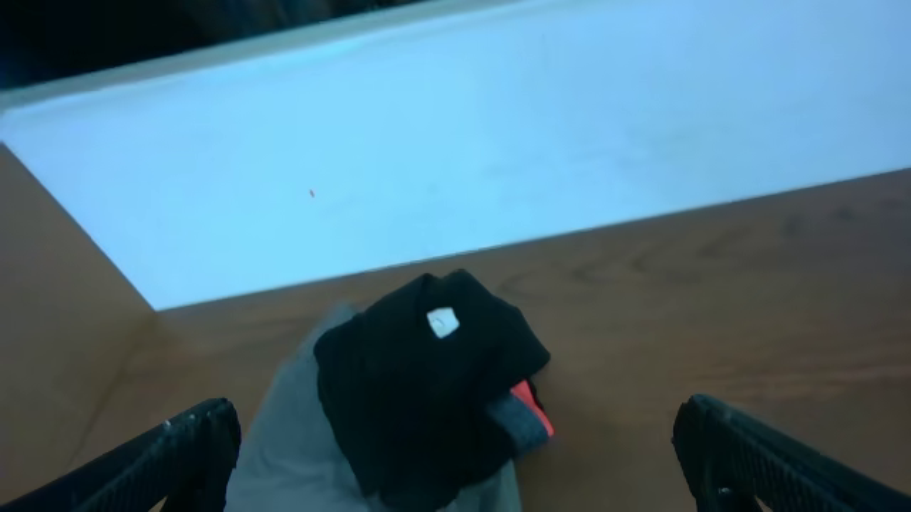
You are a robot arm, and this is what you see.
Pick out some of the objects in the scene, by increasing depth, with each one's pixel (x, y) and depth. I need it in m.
1. black cloth: [404, 406]; 0.439 m
2. gray cloth: [291, 458]; 0.461 m

